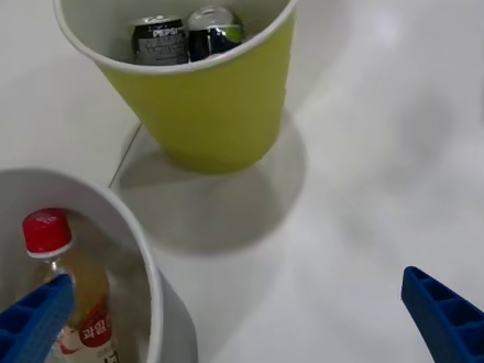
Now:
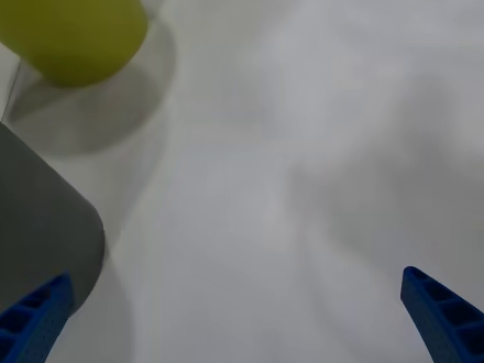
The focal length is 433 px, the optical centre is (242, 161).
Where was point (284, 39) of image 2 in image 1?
[422, 193]
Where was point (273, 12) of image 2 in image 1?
[415, 158]
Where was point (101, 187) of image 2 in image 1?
[202, 298]
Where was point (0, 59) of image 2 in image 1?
[120, 112]
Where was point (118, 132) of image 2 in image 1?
[229, 240]
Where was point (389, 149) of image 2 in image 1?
out of view
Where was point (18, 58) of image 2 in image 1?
[138, 117]
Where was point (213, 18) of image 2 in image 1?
[351, 143]
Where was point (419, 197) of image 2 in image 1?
out of view
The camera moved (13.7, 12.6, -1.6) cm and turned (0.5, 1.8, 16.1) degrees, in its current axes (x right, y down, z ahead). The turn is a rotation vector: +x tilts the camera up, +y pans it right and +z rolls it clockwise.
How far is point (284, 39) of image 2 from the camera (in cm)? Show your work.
In image 1: (422, 193)
Lens distortion: small
With the camera's turn undone = (422, 193) rotated by (-0.5, -1.8, -16.1) degrees = (409, 148)
Shift in x = 409 − 284 = 125 px
Pixels from centre = 409 − 242 = 167 px
Depth = (focal length × move right − pixels from centre × move ahead) ÷ shift = (433 × 13.7 − 167 × (-1.6)) ÷ 125 = (5932.1 − (-267.2)) ÷ 125 = 6199.3 ÷ 125 = 49.6 cm
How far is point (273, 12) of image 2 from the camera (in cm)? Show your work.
In image 1: (415, 158)
Lens distortion: small
With the camera's turn undone = (415, 158) rotated by (-0.5, -1.8, -16.1) degrees = (393, 116)
Shift in x = 393 − 273 = 120 px
Pixels from centre = 393 − 242 = 151 px
Depth = (focal length × move right − pixels from centre × move ahead) ÷ shift = (433 × 13.7 − 151 × (-1.6)) ÷ 120 = (5932.1 − (-241.6)) ÷ 120 = 6173.7 ÷ 120 = 51.4 cm
